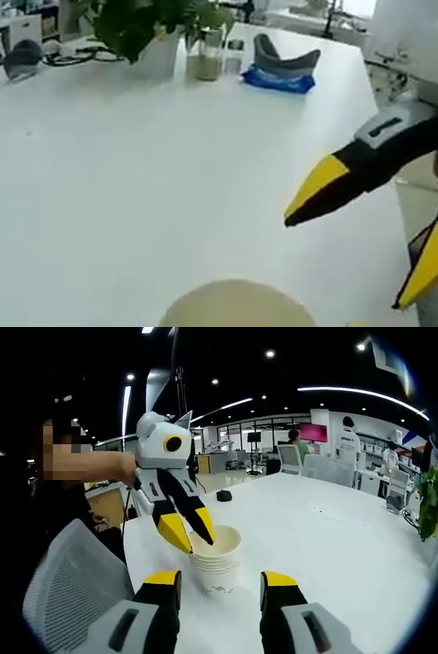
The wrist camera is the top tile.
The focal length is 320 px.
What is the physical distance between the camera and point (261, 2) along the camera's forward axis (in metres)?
4.26

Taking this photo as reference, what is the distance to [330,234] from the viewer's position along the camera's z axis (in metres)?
0.33

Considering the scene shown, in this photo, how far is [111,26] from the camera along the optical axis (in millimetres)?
673

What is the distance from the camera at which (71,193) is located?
37.0 cm

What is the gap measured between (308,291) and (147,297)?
0.15 metres

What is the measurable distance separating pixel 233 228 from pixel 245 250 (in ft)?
0.11

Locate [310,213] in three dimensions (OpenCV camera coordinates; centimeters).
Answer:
(5.2, 2.9, 17.7)

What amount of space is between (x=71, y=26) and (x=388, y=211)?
154.1 cm

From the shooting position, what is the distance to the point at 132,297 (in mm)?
256

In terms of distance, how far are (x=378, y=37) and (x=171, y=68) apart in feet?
16.43

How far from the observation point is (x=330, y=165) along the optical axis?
0.18 meters

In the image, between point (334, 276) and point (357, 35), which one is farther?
point (357, 35)

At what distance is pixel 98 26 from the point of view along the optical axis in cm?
69.1

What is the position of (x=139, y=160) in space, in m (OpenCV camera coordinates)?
(-0.113, -0.005, 0.443)

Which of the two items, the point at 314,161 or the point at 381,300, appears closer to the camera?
the point at 381,300

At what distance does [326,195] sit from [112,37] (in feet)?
2.24

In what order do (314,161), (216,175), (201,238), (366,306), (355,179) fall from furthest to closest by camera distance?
(314,161) → (216,175) → (201,238) → (366,306) → (355,179)

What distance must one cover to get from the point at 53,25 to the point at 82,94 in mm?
5197

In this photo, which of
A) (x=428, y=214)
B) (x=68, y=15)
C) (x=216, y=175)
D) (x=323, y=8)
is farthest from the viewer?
(x=323, y=8)

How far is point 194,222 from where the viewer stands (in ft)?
1.12

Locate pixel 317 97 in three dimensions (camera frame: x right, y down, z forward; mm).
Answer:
(235, -164, 737)

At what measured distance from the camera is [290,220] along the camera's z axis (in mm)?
177

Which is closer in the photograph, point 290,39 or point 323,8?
point 290,39
